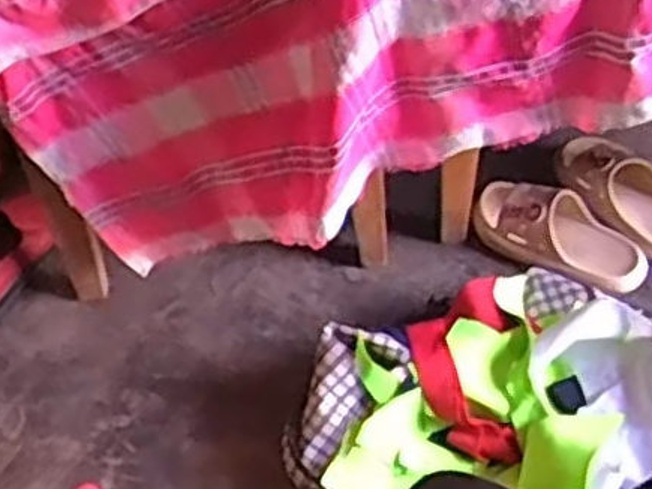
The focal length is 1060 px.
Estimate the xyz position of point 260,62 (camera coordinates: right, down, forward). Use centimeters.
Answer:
(-6.4, -17.9, 104.6)

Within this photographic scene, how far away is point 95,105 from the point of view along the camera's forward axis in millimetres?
1080

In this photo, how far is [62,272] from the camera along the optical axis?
1.270 metres

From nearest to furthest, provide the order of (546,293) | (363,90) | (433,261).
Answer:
1. (363,90)
2. (546,293)
3. (433,261)

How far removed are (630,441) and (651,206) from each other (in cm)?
36.5

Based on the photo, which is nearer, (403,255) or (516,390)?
(516,390)

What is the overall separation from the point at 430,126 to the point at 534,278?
0.871ft

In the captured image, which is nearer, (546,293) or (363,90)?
(363,90)

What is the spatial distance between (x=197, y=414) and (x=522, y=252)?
0.421 m

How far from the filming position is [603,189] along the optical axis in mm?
1289

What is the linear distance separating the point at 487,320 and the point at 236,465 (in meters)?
0.311

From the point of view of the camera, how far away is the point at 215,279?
1.296 m

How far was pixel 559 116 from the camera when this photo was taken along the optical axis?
39.22 inches

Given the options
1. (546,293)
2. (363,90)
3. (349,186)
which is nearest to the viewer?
(363,90)

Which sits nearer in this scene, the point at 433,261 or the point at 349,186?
the point at 349,186

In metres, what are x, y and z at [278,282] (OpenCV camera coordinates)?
(-0.058, 0.046, 1.286)

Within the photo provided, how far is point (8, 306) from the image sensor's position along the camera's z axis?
50.91 inches

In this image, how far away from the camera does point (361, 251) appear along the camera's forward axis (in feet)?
4.235

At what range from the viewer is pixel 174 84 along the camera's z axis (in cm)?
106.6

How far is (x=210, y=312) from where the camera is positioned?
49.78 inches

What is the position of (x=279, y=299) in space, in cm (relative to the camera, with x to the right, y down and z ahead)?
(-5.5, 6.6, 127.3)

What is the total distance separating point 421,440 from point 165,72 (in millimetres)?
446

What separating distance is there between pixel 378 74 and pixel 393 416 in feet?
1.126
